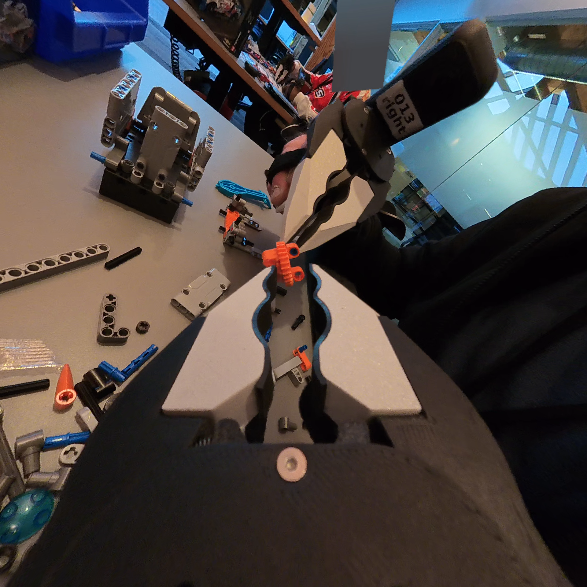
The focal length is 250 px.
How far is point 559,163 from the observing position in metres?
1.987

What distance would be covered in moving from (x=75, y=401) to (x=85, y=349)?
2.8cm

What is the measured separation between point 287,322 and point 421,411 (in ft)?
0.689

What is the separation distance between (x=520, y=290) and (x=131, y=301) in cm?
35.8

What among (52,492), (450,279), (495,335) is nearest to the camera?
(52,492)

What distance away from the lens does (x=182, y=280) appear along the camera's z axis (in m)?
0.211

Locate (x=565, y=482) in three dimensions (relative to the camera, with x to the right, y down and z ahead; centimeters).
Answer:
(18.9, 13.1, 17.1)

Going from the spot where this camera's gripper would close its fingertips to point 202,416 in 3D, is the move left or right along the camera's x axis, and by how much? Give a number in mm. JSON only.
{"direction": "left", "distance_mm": 23}

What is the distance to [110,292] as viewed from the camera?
6.25 inches

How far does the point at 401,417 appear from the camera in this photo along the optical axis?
0.062 metres

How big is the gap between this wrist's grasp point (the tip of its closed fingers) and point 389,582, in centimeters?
13.0

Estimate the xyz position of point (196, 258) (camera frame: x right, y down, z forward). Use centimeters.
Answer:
(-9.2, -3.4, 23.5)

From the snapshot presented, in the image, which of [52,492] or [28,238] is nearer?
[52,492]

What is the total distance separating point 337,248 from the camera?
359 millimetres

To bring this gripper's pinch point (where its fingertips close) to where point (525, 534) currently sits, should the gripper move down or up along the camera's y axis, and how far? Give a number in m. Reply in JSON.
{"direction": "down", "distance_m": 0.058}

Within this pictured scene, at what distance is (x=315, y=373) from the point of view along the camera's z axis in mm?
74

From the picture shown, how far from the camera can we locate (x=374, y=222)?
0.350 metres

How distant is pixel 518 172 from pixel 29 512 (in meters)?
3.147

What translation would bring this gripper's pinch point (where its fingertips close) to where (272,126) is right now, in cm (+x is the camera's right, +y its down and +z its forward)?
(-13.1, -103.0, 139.2)

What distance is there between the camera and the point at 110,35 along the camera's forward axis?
0.293 meters

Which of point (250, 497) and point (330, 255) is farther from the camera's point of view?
point (330, 255)

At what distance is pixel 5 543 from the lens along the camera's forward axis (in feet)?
0.299

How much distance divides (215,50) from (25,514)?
1624 millimetres

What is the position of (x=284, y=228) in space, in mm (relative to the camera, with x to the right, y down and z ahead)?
(-6, -43, 163)

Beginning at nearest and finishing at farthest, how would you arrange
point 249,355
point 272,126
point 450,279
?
point 249,355, point 450,279, point 272,126

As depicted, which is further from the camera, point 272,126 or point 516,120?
point 516,120

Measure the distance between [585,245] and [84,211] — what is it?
42.5 centimetres
